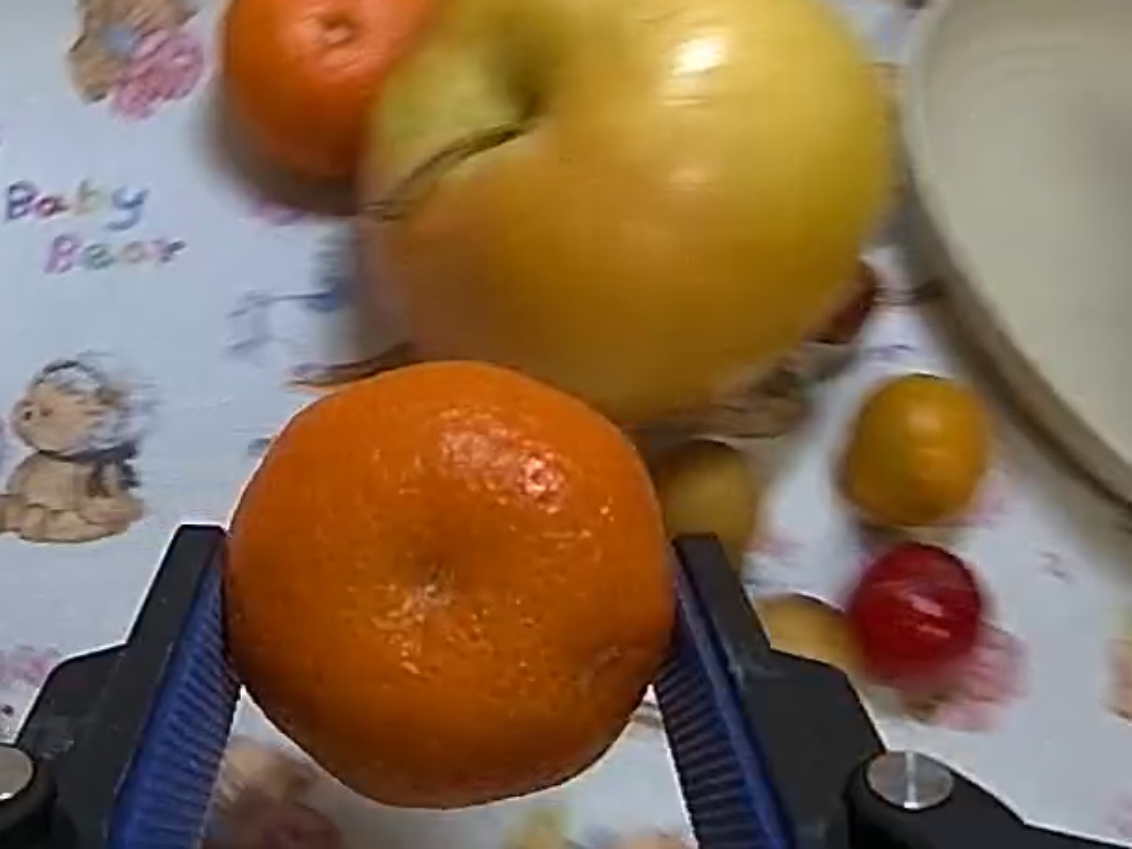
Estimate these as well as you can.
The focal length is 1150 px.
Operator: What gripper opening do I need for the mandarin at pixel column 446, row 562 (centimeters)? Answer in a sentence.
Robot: The real width of the mandarin at pixel column 446, row 562 is roughly 4.2 cm.
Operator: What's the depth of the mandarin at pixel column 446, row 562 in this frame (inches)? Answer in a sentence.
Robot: The range from the camera to the mandarin at pixel column 446, row 562 is 3.9 in.
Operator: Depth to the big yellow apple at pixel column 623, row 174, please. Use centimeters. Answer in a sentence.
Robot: The depth of the big yellow apple at pixel column 623, row 174 is 15.8 cm.
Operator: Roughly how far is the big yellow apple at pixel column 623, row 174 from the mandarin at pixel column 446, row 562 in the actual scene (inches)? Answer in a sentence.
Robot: As the crow flies, the big yellow apple at pixel column 623, row 174 to the mandarin at pixel column 446, row 562 is 2.9 in.
